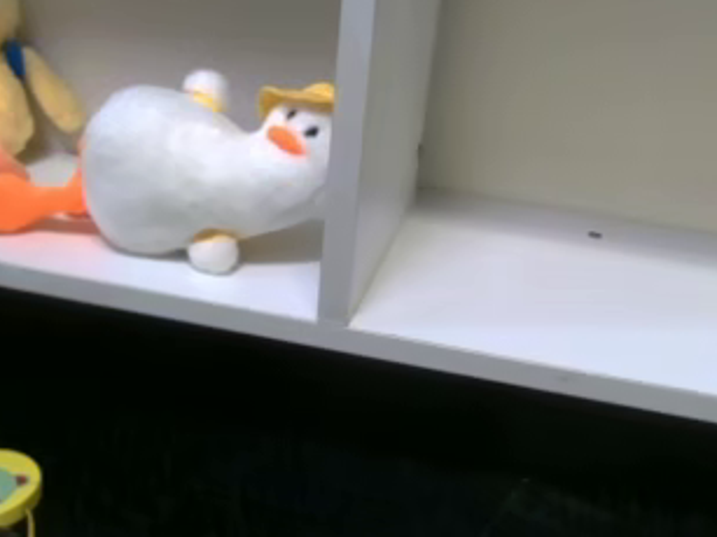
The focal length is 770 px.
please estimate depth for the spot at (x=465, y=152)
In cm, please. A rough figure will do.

about 49 centimetres

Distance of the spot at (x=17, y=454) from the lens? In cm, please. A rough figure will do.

about 34 centimetres

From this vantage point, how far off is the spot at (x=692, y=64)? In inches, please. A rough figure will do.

about 17 inches

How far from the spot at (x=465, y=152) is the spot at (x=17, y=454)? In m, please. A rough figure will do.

about 0.30 metres

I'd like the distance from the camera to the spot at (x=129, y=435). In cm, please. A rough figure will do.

about 37 centimetres

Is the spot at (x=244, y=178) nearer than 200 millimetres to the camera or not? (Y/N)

N

